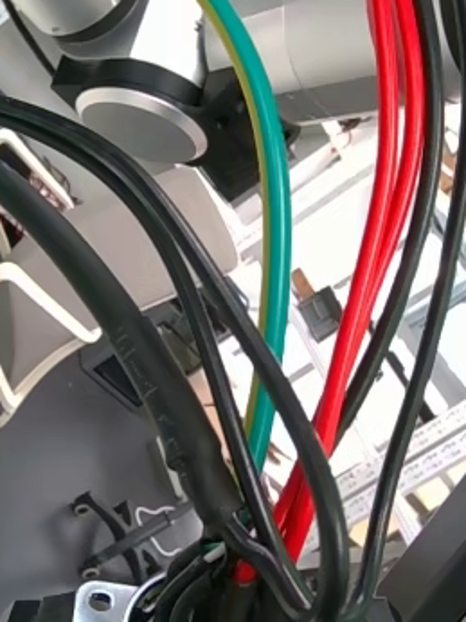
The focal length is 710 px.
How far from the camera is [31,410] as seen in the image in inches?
90.43

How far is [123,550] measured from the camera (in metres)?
2.371

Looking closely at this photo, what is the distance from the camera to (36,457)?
2.180 m

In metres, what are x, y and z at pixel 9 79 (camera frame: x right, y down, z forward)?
(-0.816, -0.848, 2.551)

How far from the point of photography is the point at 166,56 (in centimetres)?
36.3

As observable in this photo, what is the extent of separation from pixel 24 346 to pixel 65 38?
3.135ft

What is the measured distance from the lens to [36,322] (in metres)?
1.240

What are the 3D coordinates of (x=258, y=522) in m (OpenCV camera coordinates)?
(0.003, 0.028, 0.092)

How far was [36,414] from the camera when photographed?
2307 mm

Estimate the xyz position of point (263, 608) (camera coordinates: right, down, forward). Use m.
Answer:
(0.004, 0.040, 0.094)

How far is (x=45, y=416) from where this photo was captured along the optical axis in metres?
2.348

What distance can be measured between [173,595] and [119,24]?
324mm

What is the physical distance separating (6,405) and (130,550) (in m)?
1.355

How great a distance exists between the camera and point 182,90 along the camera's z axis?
36.8 cm

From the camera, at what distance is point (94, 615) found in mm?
101
